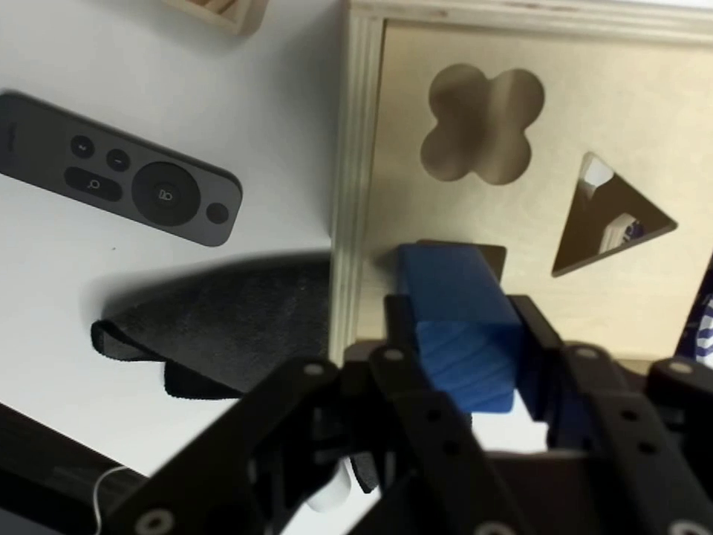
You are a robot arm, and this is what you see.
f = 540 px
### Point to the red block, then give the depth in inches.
I'd need a view that shows the red block, and this one doesn't.

### Where in the image do you see the remote, and how far from the camera (in inches)?
<35, 140>, 11.9 inches

### Report the depth value at the surface at <68, 276>. Use a full sentence.
As far as I can tell, the surface at <68, 276> is 13.5 inches from the camera.

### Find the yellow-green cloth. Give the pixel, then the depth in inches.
The camera can't see the yellow-green cloth from here.

